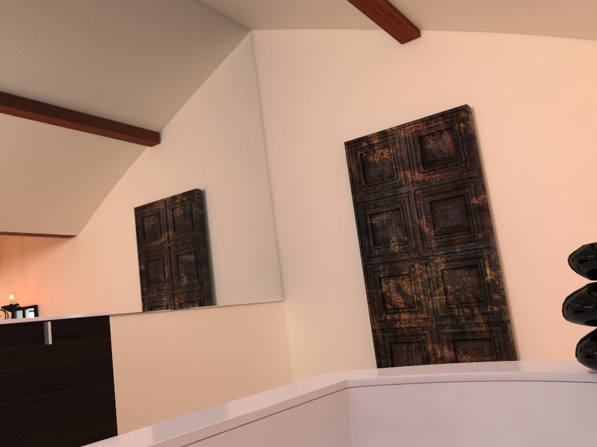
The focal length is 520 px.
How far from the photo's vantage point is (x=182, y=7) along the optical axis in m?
2.75

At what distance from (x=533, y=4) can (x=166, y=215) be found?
1.72m

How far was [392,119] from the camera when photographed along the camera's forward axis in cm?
259

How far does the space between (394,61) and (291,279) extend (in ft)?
4.18

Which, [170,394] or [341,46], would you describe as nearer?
[170,394]

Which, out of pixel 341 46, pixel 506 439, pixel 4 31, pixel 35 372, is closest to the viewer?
pixel 506 439

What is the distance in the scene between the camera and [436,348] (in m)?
2.33

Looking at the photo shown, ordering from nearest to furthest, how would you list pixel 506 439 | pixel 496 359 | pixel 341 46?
pixel 506 439
pixel 496 359
pixel 341 46

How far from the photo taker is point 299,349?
2863mm

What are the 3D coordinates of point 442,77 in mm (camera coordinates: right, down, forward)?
(686, -793, 2458)

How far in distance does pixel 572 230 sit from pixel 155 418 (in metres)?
1.87

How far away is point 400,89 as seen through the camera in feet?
8.47

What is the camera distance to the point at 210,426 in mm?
724

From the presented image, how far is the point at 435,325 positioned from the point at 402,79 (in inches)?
48.0

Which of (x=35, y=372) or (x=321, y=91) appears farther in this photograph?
(x=321, y=91)

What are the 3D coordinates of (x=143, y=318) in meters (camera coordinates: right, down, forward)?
(-0.65, 0.31, 2.16)

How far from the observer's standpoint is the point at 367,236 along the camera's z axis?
2565mm

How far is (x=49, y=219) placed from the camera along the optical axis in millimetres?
1898

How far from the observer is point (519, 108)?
2.24 metres

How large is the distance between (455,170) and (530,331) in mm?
764

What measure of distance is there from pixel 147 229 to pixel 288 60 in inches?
55.5

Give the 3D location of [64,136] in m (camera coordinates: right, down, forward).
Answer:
(-0.91, -0.42, 2.02)

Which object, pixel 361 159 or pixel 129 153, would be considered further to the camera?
pixel 361 159
